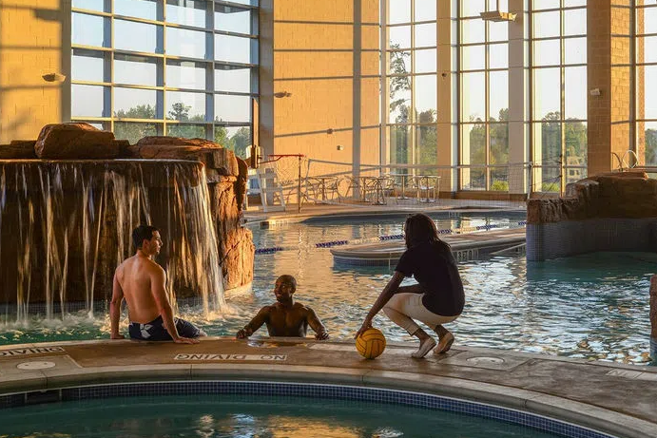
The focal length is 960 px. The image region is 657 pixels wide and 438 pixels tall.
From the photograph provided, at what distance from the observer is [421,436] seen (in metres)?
4.80

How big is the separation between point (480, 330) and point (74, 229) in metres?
3.65

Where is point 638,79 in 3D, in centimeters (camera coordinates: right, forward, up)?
(788, 2440, 355)

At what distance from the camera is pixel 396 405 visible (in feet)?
16.8

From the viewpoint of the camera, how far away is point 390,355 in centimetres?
581

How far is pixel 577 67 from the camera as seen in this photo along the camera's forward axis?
25.4m

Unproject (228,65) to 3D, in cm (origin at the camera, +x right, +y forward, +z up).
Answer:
(-250, 2399, 385)

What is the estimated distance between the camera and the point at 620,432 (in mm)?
4290

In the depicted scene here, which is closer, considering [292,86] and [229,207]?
[229,207]

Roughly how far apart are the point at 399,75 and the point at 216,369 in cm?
2395

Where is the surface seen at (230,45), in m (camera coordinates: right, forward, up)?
(-2.45, 24.02, 4.36)

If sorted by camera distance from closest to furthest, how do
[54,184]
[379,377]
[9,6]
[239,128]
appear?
[379,377], [54,184], [9,6], [239,128]

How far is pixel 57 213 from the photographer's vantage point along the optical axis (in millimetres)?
8445

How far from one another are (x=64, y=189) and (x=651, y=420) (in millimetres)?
5704

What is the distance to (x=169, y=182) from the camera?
881 cm

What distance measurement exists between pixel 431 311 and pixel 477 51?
875 inches

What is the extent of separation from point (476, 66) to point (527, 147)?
288 centimetres

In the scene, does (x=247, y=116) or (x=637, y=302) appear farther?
(x=247, y=116)

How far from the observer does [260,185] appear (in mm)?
20918

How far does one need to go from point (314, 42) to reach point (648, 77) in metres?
8.67

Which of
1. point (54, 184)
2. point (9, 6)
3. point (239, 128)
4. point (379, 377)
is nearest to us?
point (379, 377)

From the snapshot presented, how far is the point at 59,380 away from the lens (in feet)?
17.3

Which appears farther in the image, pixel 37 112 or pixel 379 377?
pixel 37 112
